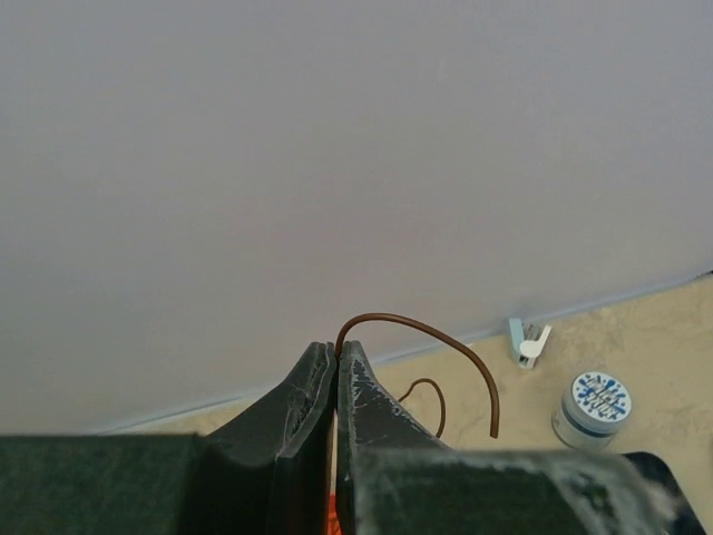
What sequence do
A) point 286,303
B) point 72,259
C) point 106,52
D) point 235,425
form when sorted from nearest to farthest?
point 235,425 → point 106,52 → point 72,259 → point 286,303

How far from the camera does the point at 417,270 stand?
0.511 meters

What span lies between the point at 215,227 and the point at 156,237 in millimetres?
48

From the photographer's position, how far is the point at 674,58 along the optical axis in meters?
0.409

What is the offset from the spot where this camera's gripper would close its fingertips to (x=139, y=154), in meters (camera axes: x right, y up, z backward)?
(-0.149, 0.107, -0.194)

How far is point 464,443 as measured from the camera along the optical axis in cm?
53.5

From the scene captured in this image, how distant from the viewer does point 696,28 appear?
15.48 inches

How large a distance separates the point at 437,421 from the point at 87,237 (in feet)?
1.342

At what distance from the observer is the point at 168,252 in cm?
40.8

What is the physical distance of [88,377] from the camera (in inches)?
19.43

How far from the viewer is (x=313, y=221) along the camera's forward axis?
0.427 meters

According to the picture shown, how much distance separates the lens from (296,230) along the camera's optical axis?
16.87 inches

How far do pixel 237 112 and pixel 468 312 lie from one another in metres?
0.379

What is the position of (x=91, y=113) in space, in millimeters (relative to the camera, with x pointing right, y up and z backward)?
(-173, 101, -314)

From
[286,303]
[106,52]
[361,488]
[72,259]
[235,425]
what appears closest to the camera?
[361,488]

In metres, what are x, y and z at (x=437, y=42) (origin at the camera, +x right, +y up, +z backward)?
(0.058, 0.161, -0.342)

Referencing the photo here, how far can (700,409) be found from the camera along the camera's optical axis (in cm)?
55.0

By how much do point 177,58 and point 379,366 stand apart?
42.2 centimetres

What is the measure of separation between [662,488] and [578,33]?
418 mm

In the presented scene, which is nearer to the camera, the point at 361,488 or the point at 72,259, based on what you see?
the point at 361,488

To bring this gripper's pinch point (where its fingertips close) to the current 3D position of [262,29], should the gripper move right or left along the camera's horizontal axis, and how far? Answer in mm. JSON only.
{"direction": "left", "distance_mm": 54}

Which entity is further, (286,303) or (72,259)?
(286,303)

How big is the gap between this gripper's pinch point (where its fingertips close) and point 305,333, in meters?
0.396

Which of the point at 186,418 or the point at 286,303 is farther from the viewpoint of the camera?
the point at 186,418

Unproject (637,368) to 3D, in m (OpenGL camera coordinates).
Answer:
(0.353, -0.127, -0.591)

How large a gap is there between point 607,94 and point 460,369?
0.347 meters

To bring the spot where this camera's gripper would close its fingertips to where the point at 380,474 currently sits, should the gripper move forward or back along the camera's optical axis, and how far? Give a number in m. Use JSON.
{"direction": "back", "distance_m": 0.117}
